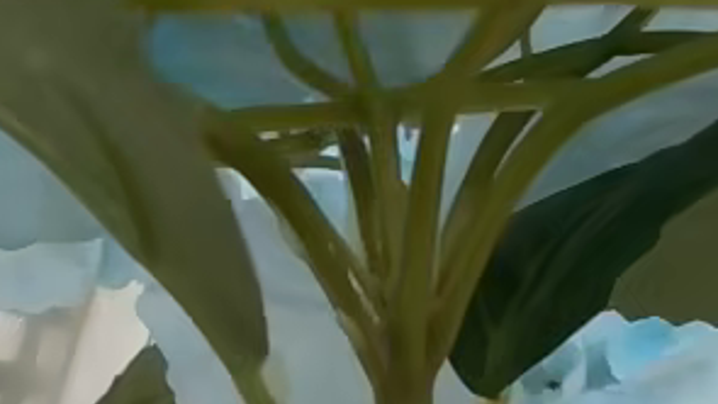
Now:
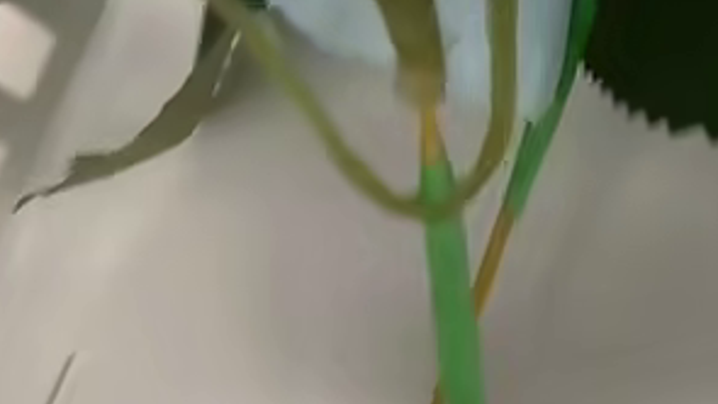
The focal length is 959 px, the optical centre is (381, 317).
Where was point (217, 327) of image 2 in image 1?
out of view
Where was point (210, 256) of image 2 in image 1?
out of view
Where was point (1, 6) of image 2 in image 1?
out of view
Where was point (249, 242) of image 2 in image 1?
out of view
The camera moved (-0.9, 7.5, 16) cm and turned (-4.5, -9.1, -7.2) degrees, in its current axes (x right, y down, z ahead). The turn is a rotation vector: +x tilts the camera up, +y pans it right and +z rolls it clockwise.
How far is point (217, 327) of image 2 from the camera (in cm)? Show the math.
In image 1: out of view, so can't triangulate
Depth by eye ≈ 20.6 cm
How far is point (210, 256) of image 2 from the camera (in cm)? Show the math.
In image 1: out of view, so can't triangulate
Depth by eye ≈ 20.7 cm
